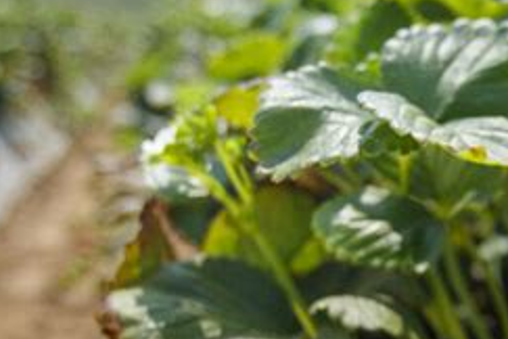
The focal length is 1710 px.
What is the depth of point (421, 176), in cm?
51.3
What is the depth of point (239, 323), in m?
0.530
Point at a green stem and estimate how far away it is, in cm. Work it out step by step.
Location: (254, 231)
Edges: (216, 145), (316, 335)
Size in the image = √((316 - 216)² + (335 - 145)²) = 215 px
Physical size ≈ 7.0 cm
Distance from the camera = focal length · physical size / size in the image = 1710 · 7.0 / 215 = 55.7 cm
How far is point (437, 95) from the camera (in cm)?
49.0
